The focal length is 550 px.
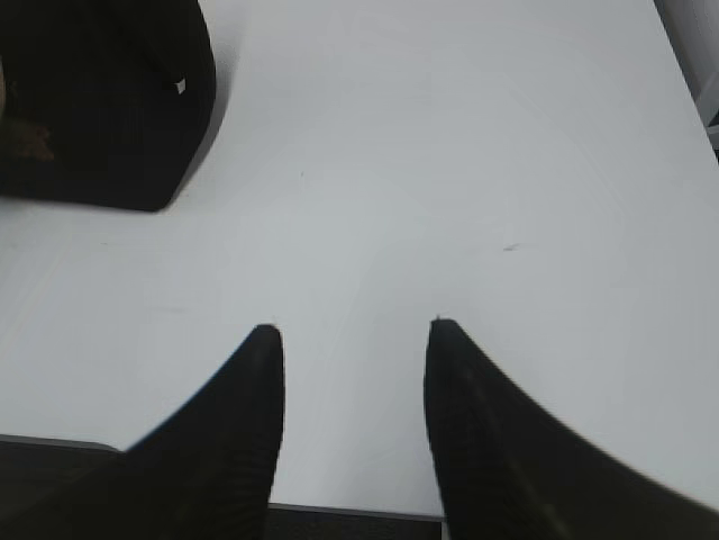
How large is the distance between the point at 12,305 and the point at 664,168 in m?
0.475

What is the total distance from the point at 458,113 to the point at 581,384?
237 millimetres

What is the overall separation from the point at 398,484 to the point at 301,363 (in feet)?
0.293

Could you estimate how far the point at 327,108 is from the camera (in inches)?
18.14

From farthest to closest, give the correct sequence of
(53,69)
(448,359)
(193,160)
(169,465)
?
1. (193,160)
2. (53,69)
3. (448,359)
4. (169,465)

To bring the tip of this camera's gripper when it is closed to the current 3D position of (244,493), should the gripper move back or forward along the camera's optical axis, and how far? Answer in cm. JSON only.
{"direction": "back", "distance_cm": 3.9}

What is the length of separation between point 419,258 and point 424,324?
5.0cm

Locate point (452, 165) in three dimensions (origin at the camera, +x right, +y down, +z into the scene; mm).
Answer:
(70, -65, 429)

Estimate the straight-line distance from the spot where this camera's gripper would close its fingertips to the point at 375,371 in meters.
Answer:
0.222

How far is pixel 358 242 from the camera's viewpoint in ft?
1.277

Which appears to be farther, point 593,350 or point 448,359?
point 593,350

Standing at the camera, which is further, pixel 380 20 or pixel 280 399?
pixel 380 20

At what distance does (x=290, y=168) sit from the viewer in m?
0.426

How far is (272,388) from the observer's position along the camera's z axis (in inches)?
4.08

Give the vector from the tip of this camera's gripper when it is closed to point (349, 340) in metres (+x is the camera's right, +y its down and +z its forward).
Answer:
(-0.006, 0.032, 0.228)

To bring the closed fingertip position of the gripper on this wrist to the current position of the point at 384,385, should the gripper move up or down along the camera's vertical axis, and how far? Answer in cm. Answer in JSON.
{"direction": "down", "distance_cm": 5.6}

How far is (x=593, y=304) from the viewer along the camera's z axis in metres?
0.364

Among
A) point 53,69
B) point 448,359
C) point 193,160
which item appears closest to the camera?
point 448,359

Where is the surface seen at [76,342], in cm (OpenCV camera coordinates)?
(-17.8, 5.8, 34.7)

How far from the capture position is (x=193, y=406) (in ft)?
0.277

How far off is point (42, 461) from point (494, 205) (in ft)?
1.074

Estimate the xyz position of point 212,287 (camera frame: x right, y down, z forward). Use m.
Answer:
(-0.100, 0.025, 0.369)

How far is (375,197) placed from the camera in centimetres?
41.1

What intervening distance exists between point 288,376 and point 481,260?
0.500 ft

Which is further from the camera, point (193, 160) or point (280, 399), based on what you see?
point (193, 160)

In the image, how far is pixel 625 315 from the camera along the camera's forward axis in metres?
0.360

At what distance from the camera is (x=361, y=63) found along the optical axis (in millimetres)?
492
